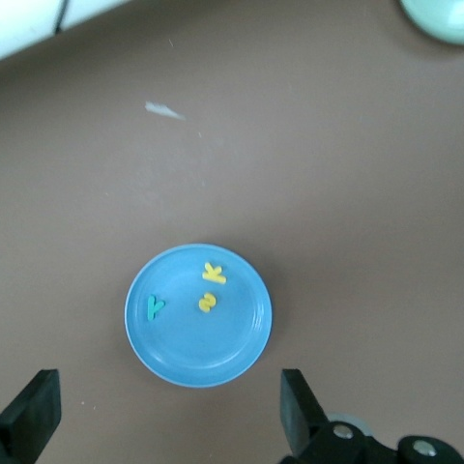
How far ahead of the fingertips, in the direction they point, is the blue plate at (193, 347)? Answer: Close to 0.351 metres.
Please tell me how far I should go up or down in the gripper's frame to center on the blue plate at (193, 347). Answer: Shift 0.125 metres down.
